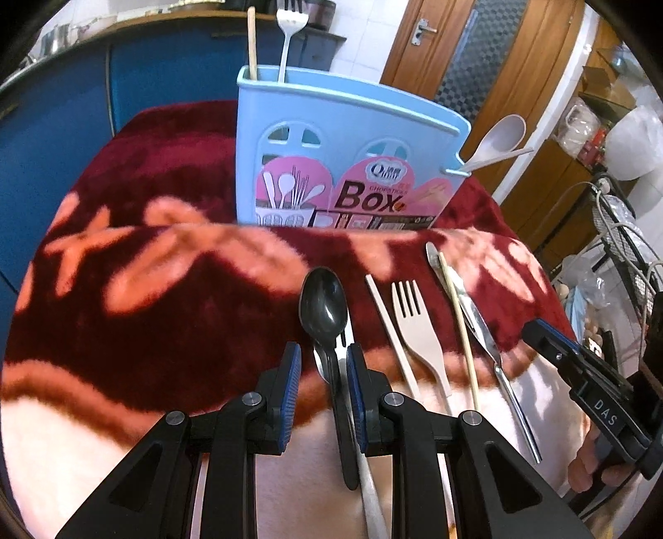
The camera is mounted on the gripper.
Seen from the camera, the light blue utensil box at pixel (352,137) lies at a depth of 5.2 in.
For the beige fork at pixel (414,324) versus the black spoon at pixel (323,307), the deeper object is the beige fork.
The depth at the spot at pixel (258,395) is 3.1 in.
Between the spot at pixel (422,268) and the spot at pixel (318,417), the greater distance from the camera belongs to the spot at pixel (422,268).
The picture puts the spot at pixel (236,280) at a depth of 5.8 in.
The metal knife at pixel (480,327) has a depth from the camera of 6.4 in.
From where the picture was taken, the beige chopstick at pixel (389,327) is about 5.8 in away.
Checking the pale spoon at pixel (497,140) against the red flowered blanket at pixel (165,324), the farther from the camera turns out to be the pale spoon.
